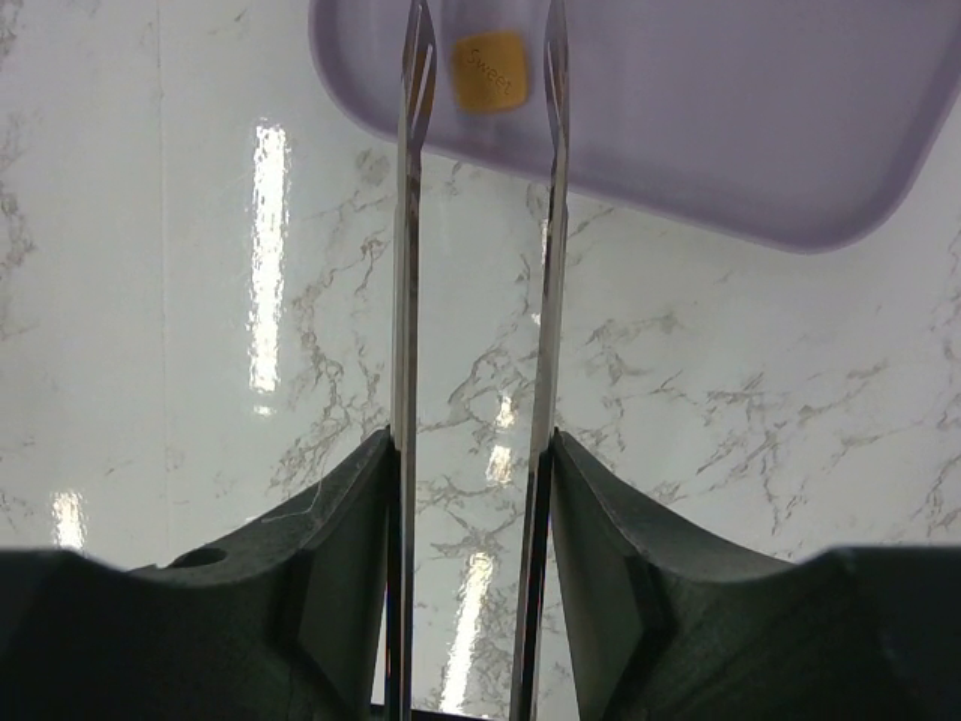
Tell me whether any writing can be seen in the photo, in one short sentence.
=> Yes, some writing can be seen.
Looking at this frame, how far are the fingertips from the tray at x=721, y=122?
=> 0.16m
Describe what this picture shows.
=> A gripper with two long metal fingers is held over a white marble-patterned surface, with a small orange-yellow square block marked "Sweet" in a purple tray near the top.
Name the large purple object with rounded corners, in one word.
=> Tray
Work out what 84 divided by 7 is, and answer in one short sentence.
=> 84 divided by 7 is 12.
